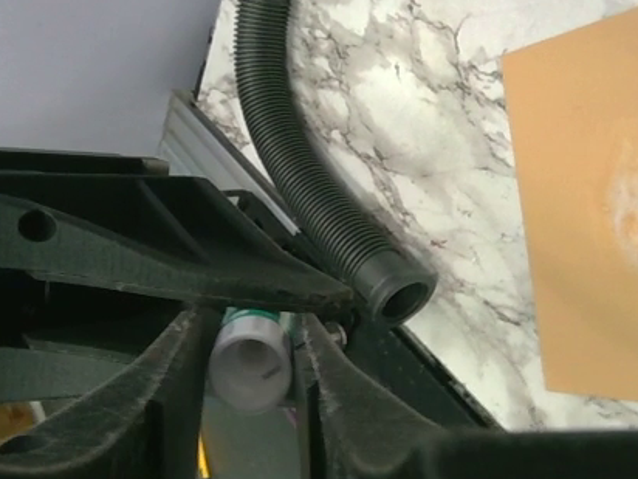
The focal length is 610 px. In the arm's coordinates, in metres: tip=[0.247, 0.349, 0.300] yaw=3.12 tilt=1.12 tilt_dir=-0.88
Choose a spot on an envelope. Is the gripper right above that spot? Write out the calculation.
Envelope: at (637, 107)
Going straight down, the gripper lands at: (248, 322)
Gap right in the image ≈ -0.033 m (measured in the arm's xy plane; from this camera angle, the point appears right of the landing spot)
Gap up in the image ≈ 0.068 m
Image right, in the arm's axes = (cos(yaw), sin(yaw)) = (cos(3.12), sin(3.12)) = (-1.000, 0.022)
Image up, in the arm's axes = (-sin(yaw), cos(yaw)) = (-0.022, -1.000)
Move = gap right × image right + gap up × image up = -0.033 × (-1.000, 0.022) + 0.068 × (-0.022, -1.000) = (0.032, -0.069) m
Target = tip + move = (0.247, 0.349) + (0.032, -0.069) = (0.279, 0.280) m
Distance to move = √(0.032² + (-0.069)²) = 0.076 m
Lined up (within 0.02 m)? 0.076 ≥ 0.02, so no
